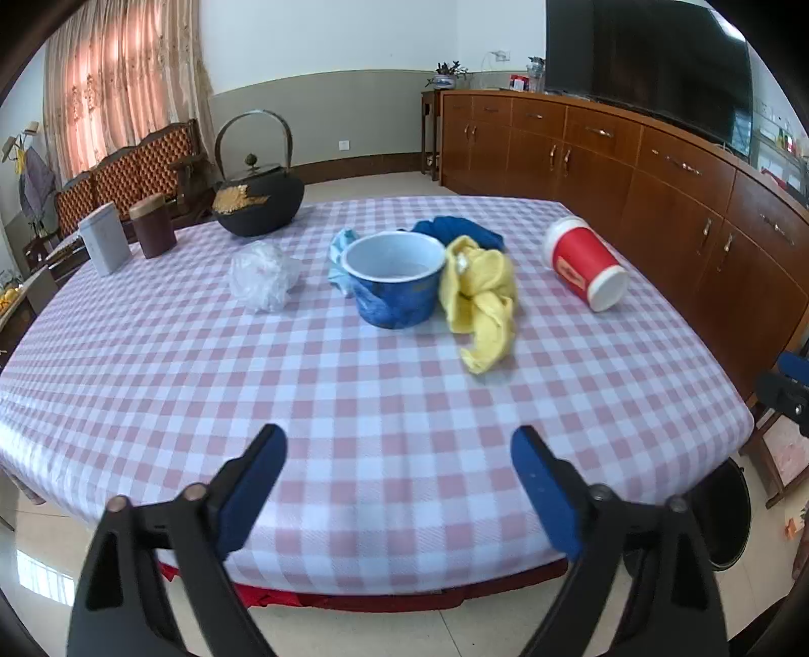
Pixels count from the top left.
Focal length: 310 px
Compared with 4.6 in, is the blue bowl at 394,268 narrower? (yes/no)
yes
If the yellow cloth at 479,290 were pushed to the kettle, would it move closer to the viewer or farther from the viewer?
farther
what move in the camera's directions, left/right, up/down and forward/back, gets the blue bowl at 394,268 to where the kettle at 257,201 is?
left 7.3 in / up 4.9 in / forward 3.2 in
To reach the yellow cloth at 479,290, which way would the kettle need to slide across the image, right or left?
right
